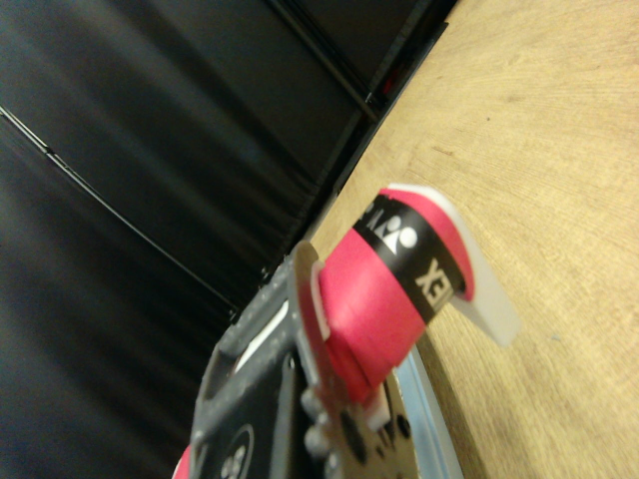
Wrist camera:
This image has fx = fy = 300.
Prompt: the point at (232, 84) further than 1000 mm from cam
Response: No

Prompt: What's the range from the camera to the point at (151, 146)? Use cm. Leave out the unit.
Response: 65.7

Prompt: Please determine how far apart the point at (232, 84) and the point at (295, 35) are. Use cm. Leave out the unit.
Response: 16.5

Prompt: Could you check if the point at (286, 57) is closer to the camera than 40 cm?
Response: No

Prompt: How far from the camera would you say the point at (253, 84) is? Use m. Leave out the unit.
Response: 0.643

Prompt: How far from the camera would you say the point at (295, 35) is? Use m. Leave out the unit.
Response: 0.620

